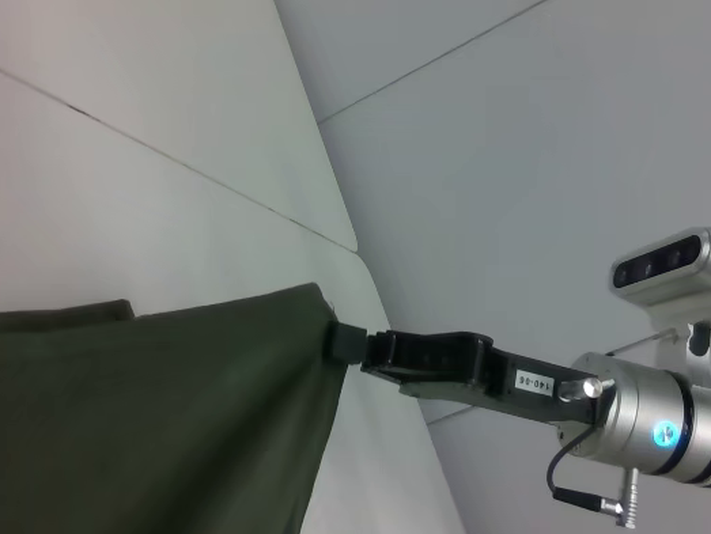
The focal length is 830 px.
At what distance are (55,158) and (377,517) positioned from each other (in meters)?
0.363

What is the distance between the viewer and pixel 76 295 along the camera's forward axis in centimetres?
41.3

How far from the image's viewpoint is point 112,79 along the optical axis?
0.547m

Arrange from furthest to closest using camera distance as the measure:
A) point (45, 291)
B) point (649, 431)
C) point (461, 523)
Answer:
1. point (461, 523)
2. point (649, 431)
3. point (45, 291)

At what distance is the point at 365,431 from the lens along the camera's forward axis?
69.1cm

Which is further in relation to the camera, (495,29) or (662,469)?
(495,29)

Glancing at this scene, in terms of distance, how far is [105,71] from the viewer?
1.777ft

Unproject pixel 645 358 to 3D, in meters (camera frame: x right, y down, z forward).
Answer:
(0.280, 0.088, 0.810)

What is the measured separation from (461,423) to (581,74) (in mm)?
385

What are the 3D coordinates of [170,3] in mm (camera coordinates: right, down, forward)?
(-157, -224, 703)

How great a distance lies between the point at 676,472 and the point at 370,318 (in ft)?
1.319

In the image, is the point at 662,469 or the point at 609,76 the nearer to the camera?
the point at 662,469

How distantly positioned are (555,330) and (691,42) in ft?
1.036

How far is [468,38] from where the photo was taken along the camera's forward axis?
92.0 cm

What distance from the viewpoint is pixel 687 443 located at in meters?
0.467

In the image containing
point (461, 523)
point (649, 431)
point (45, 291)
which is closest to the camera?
point (45, 291)

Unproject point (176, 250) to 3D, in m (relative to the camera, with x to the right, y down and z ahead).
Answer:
(-0.114, -0.010, 0.527)

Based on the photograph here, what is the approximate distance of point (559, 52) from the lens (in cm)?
87.9

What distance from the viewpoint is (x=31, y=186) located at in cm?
41.8

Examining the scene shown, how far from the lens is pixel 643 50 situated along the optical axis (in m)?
0.847

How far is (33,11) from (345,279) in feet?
1.345

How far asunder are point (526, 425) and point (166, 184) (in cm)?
46.9

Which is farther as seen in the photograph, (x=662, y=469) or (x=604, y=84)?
(x=604, y=84)
